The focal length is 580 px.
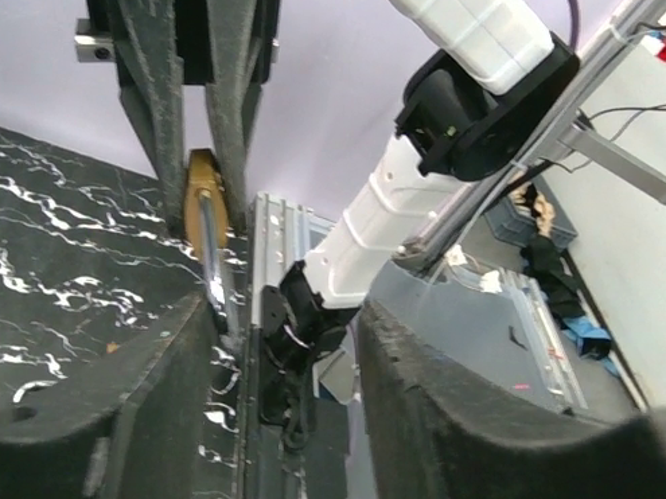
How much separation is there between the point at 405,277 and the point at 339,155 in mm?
233

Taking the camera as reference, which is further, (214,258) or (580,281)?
(580,281)

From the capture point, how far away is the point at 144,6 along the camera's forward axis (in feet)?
0.554

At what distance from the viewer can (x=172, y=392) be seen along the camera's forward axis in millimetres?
81

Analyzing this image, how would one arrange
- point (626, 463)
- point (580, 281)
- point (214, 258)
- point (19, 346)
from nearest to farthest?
1. point (626, 463)
2. point (214, 258)
3. point (19, 346)
4. point (580, 281)

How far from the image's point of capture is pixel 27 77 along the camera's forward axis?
72.6 centimetres

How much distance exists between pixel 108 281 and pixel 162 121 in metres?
0.535

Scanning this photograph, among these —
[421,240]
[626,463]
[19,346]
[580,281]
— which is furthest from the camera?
[580,281]

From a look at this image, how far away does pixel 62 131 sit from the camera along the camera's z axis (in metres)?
0.775

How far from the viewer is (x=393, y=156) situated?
0.518 metres

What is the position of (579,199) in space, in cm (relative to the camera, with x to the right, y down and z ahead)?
(124.9, -25.6, 305.7)

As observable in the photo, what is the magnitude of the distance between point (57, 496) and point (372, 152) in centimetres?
84.8

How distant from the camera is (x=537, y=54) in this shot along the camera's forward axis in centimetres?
41.7

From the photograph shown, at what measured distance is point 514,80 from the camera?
1.411 feet

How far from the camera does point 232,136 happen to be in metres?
0.182

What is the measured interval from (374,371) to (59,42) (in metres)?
0.756

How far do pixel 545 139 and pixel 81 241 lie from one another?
627 millimetres

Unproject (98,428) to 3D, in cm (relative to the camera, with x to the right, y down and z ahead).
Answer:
(-2.5, 1.9, 6.1)

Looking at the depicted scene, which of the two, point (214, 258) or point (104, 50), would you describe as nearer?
point (214, 258)

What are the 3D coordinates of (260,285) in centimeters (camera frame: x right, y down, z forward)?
(-9.9, 4.9, 78.3)

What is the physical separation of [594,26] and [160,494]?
0.838 meters

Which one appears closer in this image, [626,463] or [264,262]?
[626,463]

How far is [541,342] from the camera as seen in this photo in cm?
102.9
